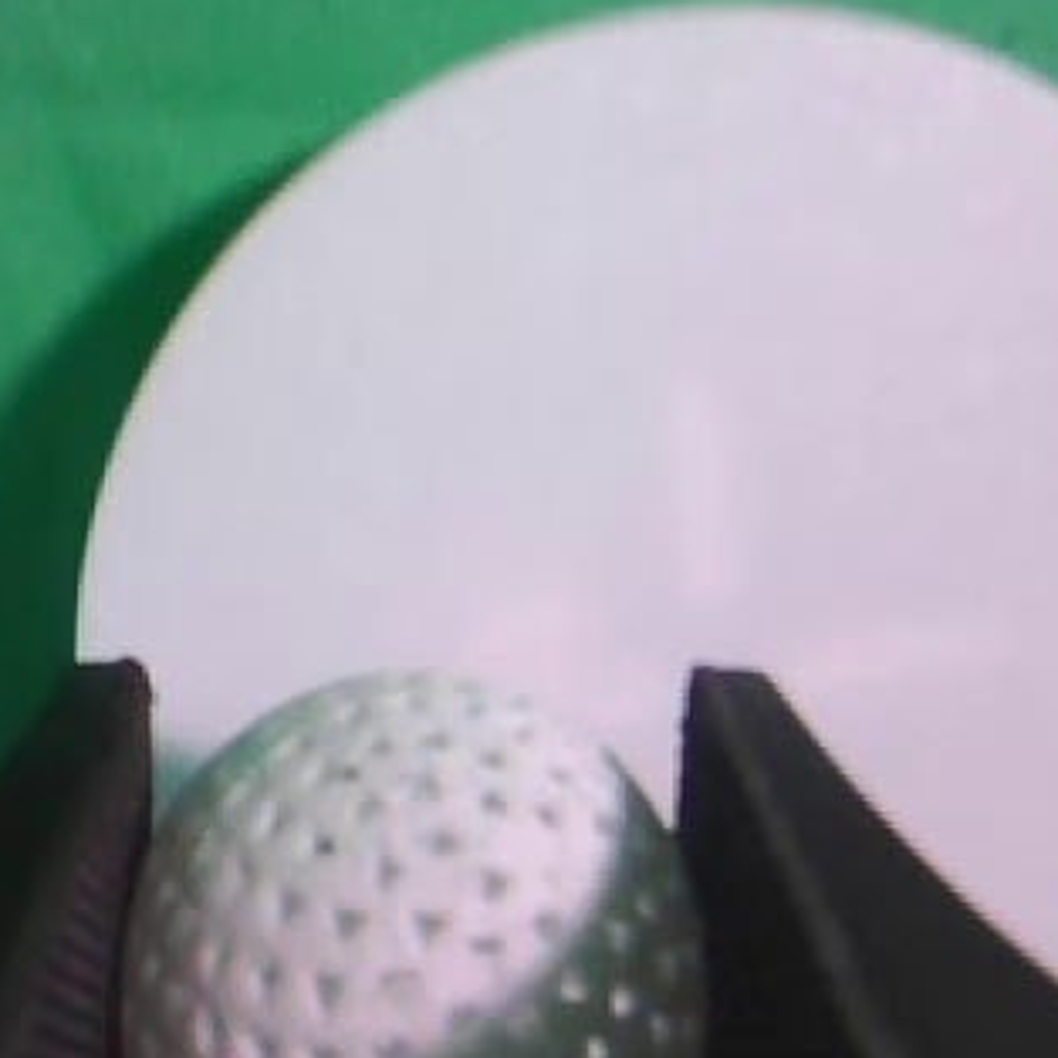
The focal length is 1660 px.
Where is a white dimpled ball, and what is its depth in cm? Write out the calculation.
Pixel: (420, 948)
Endpoints: (130, 953), (698, 953)
Apparent span = 698 - 130 = 568 px
True span ≈ 3.4 cm
Depth = focal length × true span / apparent span = 1660 × 3.4 / 568 = 9.9 cm
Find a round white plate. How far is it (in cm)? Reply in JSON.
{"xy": [839, 424], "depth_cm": 15.7}
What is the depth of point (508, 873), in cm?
9.8
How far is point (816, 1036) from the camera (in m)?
0.08
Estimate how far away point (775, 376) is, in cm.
15.7
